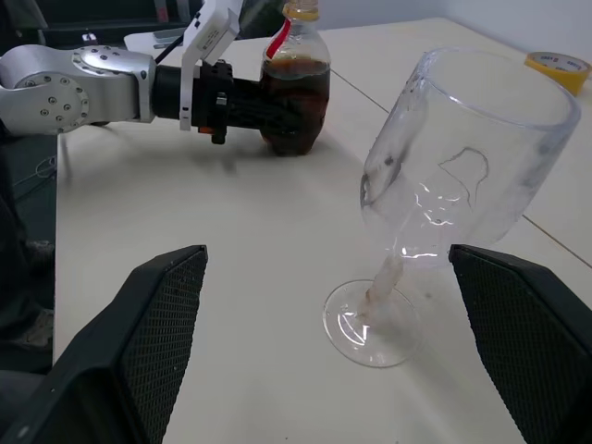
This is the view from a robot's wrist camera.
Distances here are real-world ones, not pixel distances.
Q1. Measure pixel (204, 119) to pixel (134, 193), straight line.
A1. Around 9.3 centimetres.

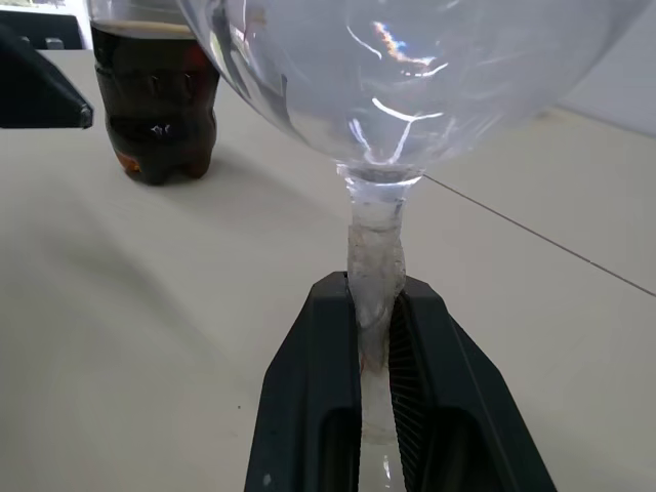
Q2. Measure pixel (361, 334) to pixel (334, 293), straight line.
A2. Around 1.0 centimetres.

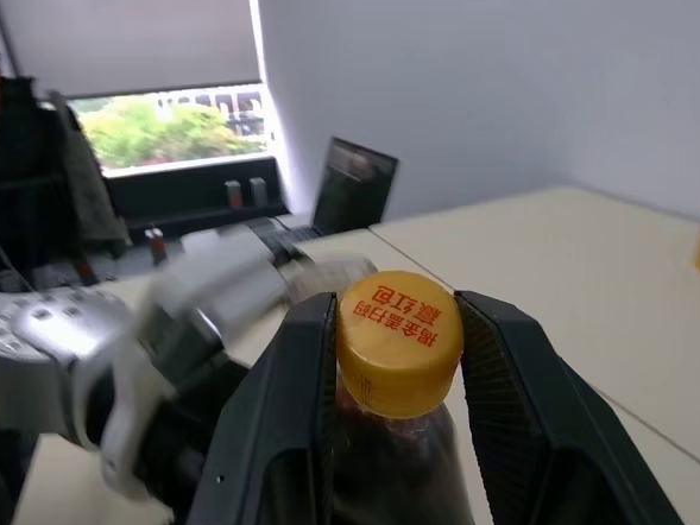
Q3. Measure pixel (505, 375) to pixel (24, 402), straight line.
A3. Around 20.1 centimetres.

